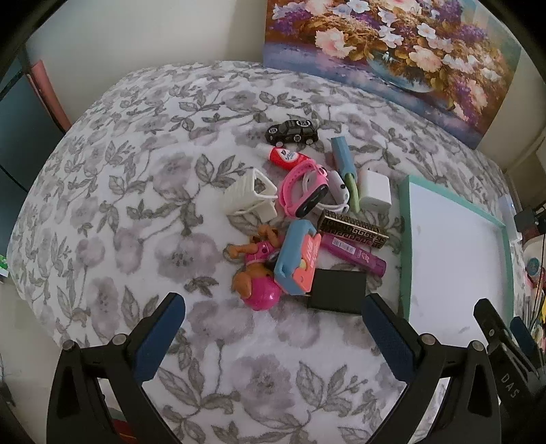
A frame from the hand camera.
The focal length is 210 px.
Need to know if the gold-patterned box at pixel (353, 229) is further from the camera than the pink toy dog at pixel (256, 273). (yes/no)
yes
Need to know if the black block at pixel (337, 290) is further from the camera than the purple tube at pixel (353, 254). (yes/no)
no
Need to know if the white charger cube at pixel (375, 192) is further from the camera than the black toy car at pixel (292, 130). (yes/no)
no
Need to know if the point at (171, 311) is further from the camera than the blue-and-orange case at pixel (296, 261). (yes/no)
no
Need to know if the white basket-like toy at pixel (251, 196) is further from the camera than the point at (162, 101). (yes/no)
no
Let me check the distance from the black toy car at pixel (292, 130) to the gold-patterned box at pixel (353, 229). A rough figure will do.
approx. 15cm
